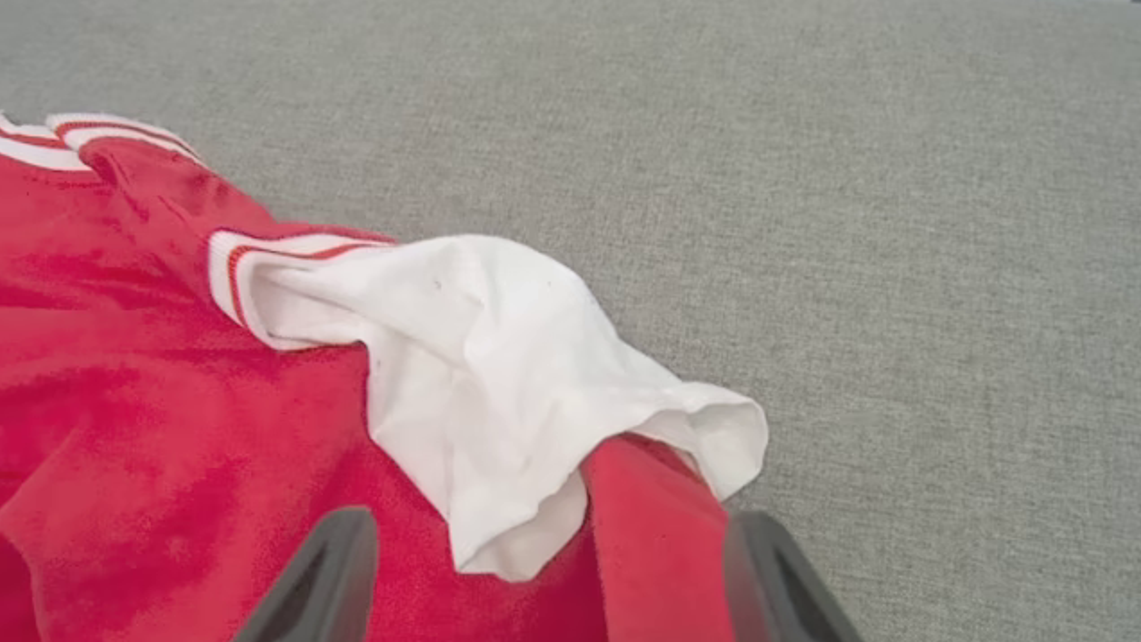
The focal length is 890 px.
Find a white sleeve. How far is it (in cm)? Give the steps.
Position in the image: (510, 384)
Edges: (404, 468), (553, 260)
Size in pixels = √((553 - 404)² + (468 - 260)²) = 256 px
True size ≈ 6.0 cm
Depth = focal length · true size / size in pixels = 890 · 6.0 / 256 = 20.9 cm
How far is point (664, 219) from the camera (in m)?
0.291
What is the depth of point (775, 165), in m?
0.303
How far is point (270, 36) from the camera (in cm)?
37.4
